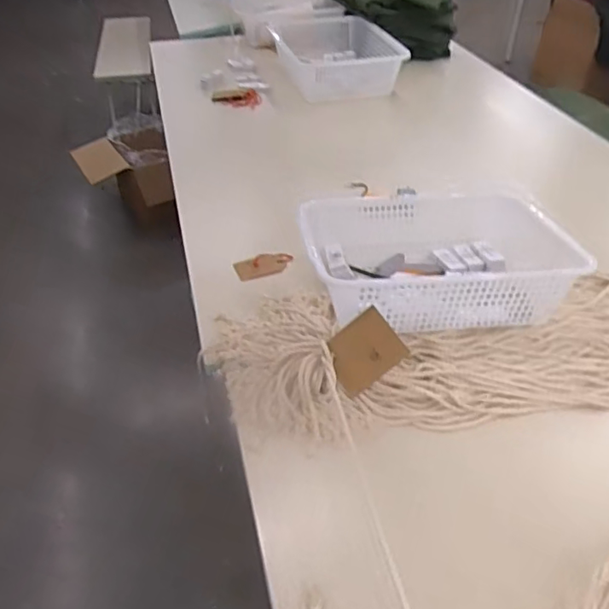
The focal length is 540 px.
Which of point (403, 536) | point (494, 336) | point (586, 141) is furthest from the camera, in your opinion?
point (586, 141)

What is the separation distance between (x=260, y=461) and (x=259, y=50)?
180.9cm

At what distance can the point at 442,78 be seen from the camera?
2.008 m

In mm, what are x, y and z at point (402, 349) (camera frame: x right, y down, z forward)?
(139, 64, 774)

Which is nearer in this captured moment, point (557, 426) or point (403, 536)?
point (403, 536)

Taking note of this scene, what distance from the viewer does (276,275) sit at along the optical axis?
1049 mm

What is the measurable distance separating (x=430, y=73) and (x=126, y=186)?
1.396 m

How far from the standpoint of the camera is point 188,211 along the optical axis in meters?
1.236

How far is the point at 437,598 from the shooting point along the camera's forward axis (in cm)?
70.1

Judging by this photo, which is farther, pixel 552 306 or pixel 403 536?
pixel 552 306

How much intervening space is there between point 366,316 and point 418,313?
0.108 metres

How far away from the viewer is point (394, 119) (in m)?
1.826

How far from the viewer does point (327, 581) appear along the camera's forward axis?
0.627 meters

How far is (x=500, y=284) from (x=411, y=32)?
1.428 m

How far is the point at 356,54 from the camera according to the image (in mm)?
1852

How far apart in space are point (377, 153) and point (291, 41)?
66.5cm

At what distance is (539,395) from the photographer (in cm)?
81.7

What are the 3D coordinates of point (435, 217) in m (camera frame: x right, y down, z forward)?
(0.319, -0.211, 1.322)

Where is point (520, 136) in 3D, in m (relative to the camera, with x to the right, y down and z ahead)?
(0.704, -0.549, 1.765)

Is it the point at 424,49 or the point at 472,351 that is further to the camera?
the point at 424,49

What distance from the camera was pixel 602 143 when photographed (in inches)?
61.54

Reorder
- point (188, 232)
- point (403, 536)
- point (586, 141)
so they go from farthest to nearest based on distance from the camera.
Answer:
point (586, 141)
point (188, 232)
point (403, 536)

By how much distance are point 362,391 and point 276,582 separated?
0.941 ft
